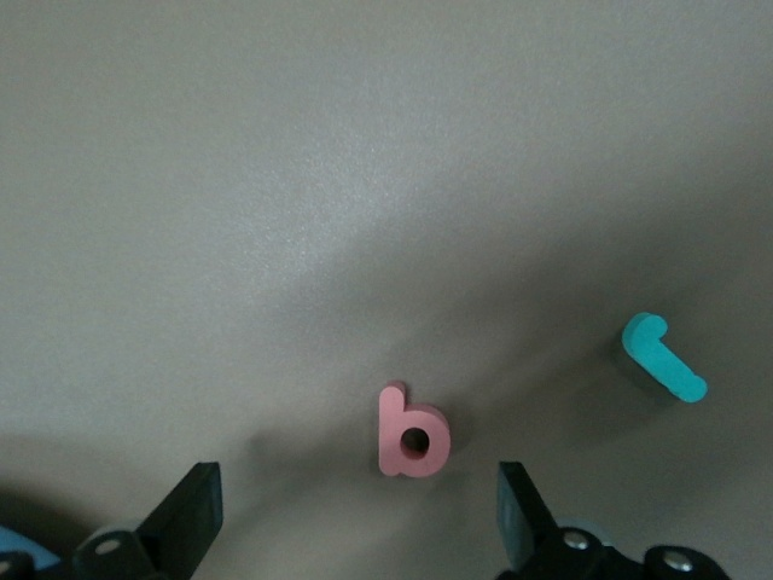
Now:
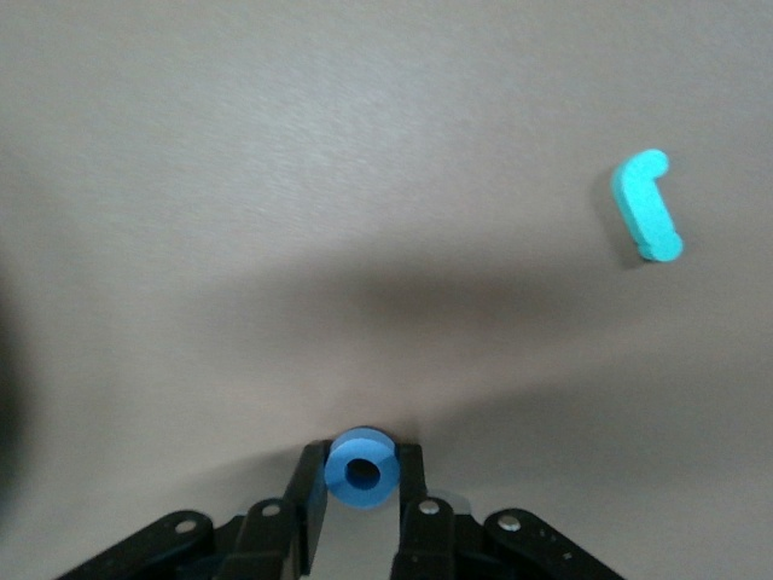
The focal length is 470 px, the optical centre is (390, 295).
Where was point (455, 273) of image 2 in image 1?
[515, 456]
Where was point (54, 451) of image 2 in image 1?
out of view
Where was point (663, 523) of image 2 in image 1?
out of view
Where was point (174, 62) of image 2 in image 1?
[238, 364]
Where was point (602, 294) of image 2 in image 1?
[649, 435]
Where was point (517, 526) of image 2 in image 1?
on the gripper
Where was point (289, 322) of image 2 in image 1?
[390, 534]
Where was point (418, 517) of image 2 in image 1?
on the gripper
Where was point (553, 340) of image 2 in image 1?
[620, 485]
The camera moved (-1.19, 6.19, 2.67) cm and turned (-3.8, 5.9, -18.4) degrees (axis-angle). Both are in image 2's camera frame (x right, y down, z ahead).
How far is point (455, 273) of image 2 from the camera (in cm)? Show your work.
In image 1: (515, 456)
Lens distortion: small
With the camera's turn undone = (515, 456) rotated by (3.8, -5.9, 18.4) degrees = (413, 442)
Parallax in y = 442 - 273 = 169 px
Pixels from centre = 442 - 295 = 147 px
Depth = (focal length · move down - pixels from centre · move ahead) / parallax = (470 · 6.19 - 147 · 2.67) / 169 = (2909.3 - 392.49) / 169 = 2516.81 / 169 = 14.9 cm
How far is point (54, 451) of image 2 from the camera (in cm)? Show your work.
In image 1: out of view, so can't triangulate
Depth ≈ 15.9 cm
